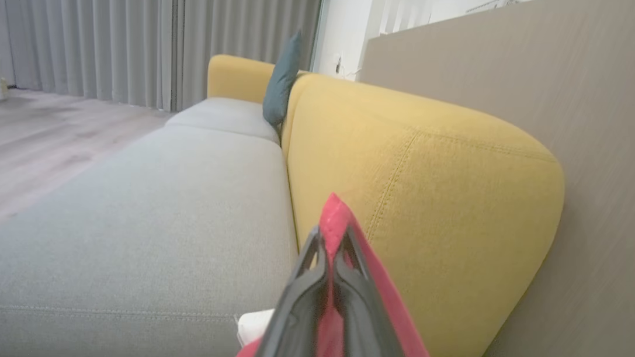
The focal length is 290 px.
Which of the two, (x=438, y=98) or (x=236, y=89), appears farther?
(x=236, y=89)

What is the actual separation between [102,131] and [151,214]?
209.2cm

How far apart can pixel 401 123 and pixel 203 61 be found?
10.913 ft

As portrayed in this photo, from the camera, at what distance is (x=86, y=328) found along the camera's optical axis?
0.374m

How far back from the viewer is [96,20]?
294.2cm

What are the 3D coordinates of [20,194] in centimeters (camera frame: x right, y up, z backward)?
(-125.9, -6.7, -121.0)

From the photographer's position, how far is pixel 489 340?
43.9cm

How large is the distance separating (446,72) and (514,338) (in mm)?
644

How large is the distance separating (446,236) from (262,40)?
10.956 feet

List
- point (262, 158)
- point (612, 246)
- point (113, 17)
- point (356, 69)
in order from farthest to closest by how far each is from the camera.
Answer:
point (113, 17) > point (356, 69) > point (262, 158) > point (612, 246)

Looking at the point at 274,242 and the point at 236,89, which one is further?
the point at 236,89

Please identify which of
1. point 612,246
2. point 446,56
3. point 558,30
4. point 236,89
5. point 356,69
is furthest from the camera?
point 236,89

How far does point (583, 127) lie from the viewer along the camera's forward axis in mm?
403

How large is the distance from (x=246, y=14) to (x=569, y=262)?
3447 mm

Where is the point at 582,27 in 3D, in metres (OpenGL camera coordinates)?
(0.400, 0.229, -0.428)

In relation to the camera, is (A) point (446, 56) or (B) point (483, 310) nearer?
(B) point (483, 310)

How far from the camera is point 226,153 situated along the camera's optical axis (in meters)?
1.045

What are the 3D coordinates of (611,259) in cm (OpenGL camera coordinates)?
(37.6, -10.1, -33.4)

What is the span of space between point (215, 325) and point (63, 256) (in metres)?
0.261

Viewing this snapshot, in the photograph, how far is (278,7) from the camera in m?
3.146

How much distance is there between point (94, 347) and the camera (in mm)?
370

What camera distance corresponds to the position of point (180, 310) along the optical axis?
0.407 metres

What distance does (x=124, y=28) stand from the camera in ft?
9.869
